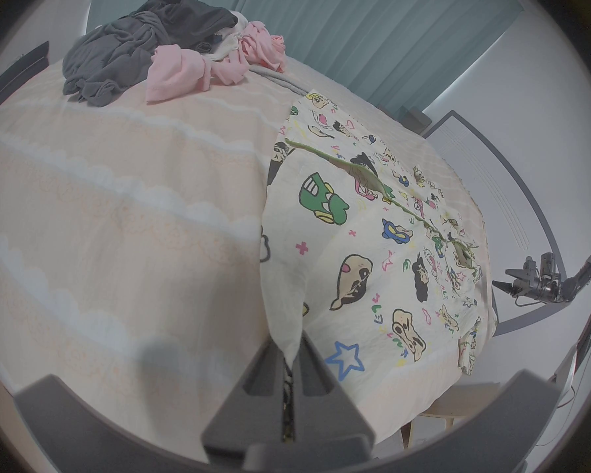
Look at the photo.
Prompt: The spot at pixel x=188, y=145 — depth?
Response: 4.4in.

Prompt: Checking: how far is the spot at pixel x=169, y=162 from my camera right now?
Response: 3.8in.

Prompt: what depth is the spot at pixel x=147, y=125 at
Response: 3.9in.

